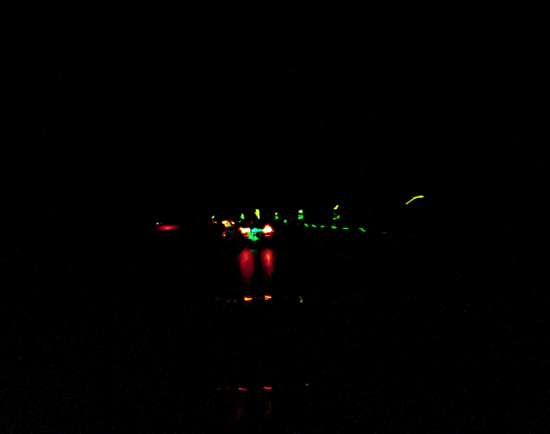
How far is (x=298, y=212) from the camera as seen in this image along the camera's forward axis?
81.0 feet

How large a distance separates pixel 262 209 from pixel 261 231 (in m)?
28.4

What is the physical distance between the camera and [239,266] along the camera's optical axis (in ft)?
23.1

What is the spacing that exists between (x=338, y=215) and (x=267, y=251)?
8.55 meters

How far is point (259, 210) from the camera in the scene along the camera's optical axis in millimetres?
39362

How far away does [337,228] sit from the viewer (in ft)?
53.2

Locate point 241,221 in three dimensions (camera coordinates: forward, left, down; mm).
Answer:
(46036, 8457, 1347)

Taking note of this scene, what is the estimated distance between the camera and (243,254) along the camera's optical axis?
9544mm

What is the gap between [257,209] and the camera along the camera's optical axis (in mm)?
39337

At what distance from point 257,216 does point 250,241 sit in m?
28.5

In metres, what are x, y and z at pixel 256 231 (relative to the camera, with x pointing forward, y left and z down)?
(11.07, 1.18, 0.84)

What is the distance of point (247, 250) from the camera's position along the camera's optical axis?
10.8 m

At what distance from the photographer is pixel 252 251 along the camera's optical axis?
1066 centimetres

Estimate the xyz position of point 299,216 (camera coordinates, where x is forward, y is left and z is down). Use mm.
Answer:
(24705, -2487, 122)

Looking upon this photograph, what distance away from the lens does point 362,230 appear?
12.6 metres
